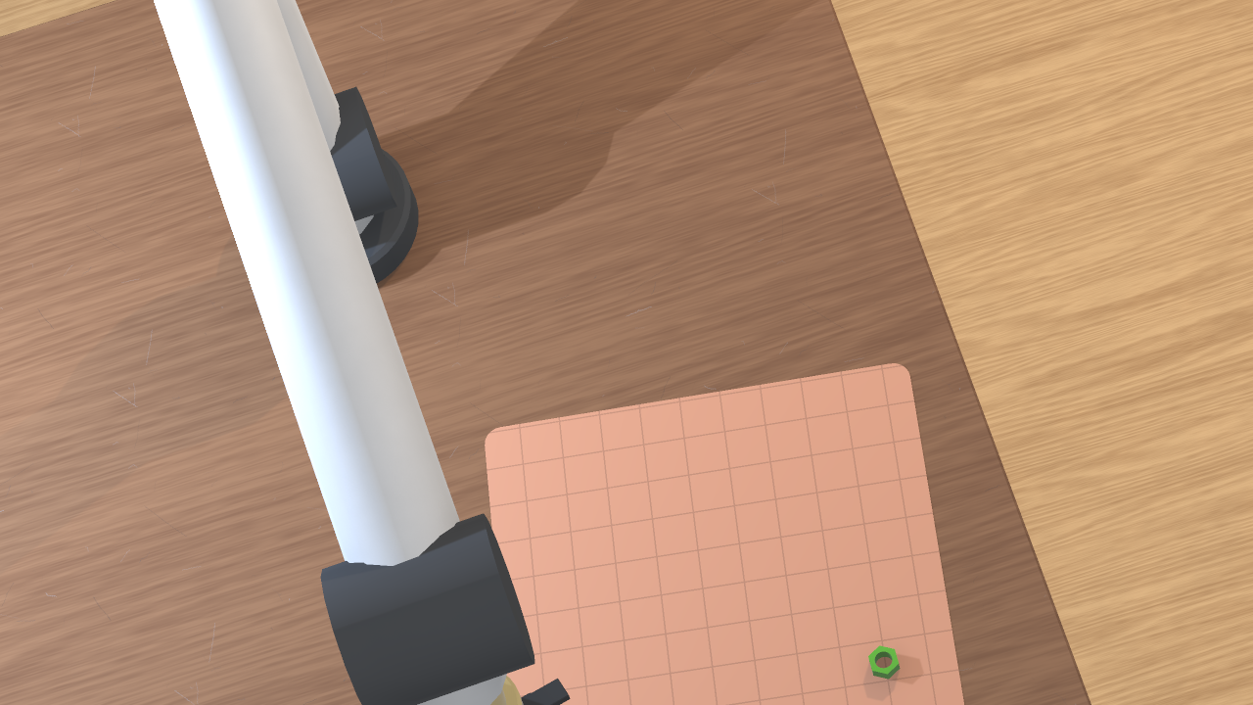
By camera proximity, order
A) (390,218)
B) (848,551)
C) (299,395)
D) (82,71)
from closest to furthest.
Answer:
(299,395), (848,551), (390,218), (82,71)

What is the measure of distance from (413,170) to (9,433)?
37.3 cm

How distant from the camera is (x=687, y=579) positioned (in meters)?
2.14

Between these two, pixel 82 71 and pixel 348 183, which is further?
pixel 82 71

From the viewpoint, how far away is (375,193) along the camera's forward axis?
2.21 meters

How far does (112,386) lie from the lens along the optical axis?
2.29m

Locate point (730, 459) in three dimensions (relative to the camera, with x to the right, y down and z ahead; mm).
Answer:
(76, 79, 2175)

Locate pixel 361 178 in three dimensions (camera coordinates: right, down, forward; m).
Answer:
(-0.196, -0.129, 2.198)

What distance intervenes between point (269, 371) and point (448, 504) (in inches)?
19.72

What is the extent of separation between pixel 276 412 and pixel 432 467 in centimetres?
47.4

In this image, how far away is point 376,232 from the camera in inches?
89.41

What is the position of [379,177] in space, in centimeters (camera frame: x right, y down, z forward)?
(-18.3, -13.0, 219.9)

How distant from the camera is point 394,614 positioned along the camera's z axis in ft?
5.76

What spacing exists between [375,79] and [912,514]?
0.58 metres

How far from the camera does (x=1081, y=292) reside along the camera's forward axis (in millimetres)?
3086

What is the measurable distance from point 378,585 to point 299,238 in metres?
0.22

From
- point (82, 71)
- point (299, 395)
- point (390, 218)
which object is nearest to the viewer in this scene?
point (299, 395)

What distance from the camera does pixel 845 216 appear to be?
2.25 meters

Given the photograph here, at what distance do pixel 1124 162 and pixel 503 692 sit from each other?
1457mm

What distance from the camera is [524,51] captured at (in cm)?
236.8

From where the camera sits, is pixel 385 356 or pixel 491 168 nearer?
pixel 385 356

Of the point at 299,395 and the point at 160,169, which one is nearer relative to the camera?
the point at 299,395

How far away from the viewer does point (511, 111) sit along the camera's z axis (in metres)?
2.34
